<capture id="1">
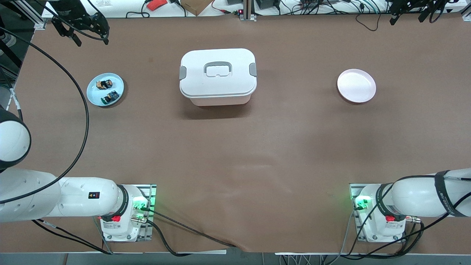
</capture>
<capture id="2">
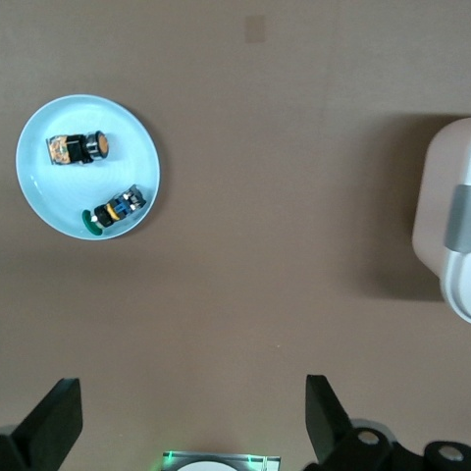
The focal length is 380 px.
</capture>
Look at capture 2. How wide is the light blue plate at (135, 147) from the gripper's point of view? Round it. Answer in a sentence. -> The breadth of the light blue plate at (135, 147) is about 0.18m.
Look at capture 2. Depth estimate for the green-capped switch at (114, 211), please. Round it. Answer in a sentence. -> The range from the camera to the green-capped switch at (114, 211) is 0.48m.
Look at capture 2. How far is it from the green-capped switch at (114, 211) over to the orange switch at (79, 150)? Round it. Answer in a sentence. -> The distance separating the green-capped switch at (114, 211) and the orange switch at (79, 150) is roughly 0.08m.
